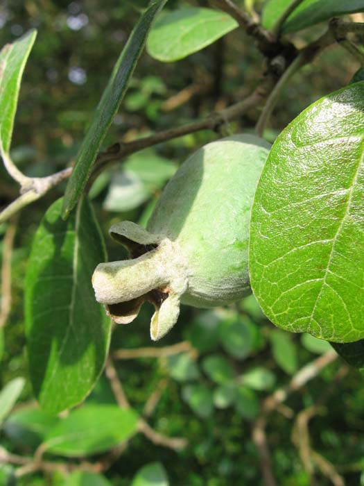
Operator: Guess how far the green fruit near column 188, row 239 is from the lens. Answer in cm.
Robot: 16.7 centimeters.
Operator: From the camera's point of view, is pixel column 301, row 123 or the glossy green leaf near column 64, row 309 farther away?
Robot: The glossy green leaf near column 64, row 309.
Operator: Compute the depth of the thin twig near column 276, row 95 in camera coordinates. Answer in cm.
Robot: 20.0 centimeters.
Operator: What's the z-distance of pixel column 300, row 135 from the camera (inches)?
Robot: 6.1 inches.
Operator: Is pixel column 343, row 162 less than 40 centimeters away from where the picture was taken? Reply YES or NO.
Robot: YES.
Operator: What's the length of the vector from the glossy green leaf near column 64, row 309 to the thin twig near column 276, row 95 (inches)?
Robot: 3.1 inches.
